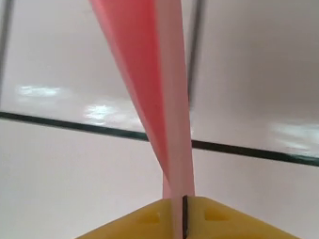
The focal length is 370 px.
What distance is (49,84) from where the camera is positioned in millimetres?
189

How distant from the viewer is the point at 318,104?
164mm

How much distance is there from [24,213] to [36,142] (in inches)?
1.41

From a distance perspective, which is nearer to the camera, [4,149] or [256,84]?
[256,84]

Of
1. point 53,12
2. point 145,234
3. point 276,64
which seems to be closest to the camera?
point 145,234

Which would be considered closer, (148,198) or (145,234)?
(145,234)

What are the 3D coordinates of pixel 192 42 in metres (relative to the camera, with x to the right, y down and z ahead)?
(0.016, -0.036, 0.173)

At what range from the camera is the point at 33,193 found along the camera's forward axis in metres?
0.193

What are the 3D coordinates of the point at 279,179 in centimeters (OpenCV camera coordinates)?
(5.4, 2.7, 16.9)

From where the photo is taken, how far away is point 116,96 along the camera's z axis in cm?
18.2

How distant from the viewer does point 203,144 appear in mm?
175

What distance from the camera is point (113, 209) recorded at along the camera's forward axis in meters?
0.185

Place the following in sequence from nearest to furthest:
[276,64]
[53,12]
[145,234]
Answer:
1. [145,234]
2. [276,64]
3. [53,12]

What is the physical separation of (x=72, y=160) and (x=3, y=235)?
54 mm

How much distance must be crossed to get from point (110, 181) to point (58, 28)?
0.264 feet

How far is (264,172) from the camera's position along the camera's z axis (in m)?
0.170

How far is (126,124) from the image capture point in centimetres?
18.2

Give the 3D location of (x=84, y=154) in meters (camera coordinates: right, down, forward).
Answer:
(-0.036, 0.017, 0.187)

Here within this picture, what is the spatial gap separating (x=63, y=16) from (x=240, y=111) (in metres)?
0.100

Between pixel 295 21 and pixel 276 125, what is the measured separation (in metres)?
0.049

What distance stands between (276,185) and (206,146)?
0.036 m

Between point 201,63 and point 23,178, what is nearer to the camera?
point 201,63

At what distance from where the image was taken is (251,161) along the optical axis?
0.171m
